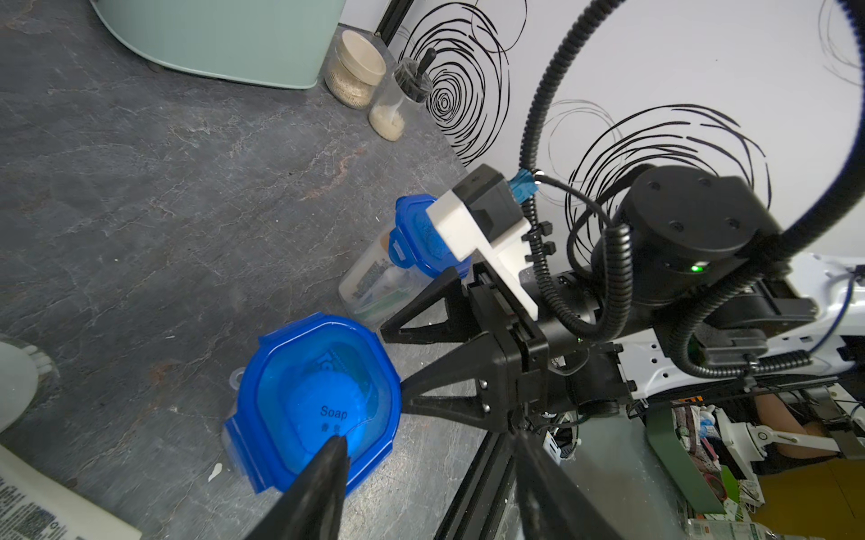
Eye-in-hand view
Relative to the end effector, the blue lid at pixel (320, 385) falls on the left.
Ignoring sideways offset, the blue lid at pixel (320, 385) is ahead of the fingertips along the gripper's pointing direction by 54 millimeters.
